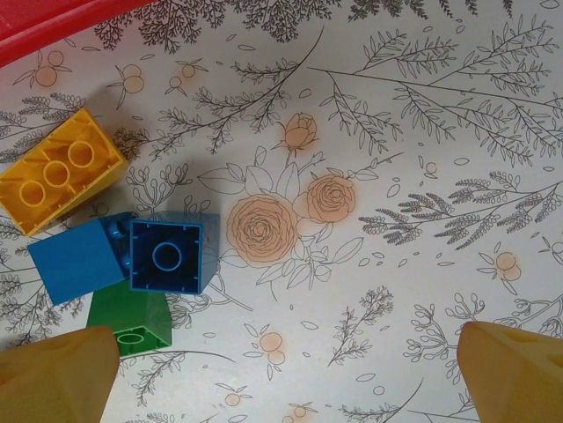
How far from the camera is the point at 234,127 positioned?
0.606 feet

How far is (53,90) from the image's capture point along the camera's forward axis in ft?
0.604

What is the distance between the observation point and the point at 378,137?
184 mm

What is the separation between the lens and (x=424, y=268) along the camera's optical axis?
191 mm

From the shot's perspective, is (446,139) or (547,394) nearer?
(547,394)

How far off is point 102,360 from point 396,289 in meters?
0.152

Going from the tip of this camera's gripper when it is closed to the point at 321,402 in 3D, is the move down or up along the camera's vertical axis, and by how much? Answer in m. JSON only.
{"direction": "down", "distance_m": 0.076}

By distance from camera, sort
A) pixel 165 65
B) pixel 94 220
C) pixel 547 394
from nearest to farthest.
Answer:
pixel 547 394, pixel 94 220, pixel 165 65

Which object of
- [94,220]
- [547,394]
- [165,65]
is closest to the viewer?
[547,394]

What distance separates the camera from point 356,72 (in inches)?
7.11

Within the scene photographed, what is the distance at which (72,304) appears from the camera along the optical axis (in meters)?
0.196

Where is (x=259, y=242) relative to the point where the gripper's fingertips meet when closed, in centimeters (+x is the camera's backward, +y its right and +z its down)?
(-9.8, -1.5, -1.8)

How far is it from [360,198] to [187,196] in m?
0.094

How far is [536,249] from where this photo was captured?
0.618 ft

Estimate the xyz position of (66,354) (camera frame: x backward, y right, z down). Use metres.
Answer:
(-0.074, -0.048, 0.031)

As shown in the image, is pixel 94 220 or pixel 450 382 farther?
pixel 450 382

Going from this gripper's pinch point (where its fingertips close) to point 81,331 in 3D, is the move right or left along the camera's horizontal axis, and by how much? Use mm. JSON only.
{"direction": "left", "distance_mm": 52}

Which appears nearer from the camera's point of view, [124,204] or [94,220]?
[94,220]

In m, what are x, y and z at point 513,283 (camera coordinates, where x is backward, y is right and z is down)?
(-0.191, 0.129, 0.040)

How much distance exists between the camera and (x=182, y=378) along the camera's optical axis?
0.655 feet

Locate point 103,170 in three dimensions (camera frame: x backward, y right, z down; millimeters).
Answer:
(-171, -90, -20)

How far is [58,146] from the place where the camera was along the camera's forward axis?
0.169m

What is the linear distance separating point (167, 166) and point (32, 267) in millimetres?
98

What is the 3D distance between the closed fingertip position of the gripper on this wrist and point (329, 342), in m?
0.113

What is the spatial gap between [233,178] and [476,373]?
14.0cm

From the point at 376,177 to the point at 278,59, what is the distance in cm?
8.1

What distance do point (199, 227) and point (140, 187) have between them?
0.200 feet
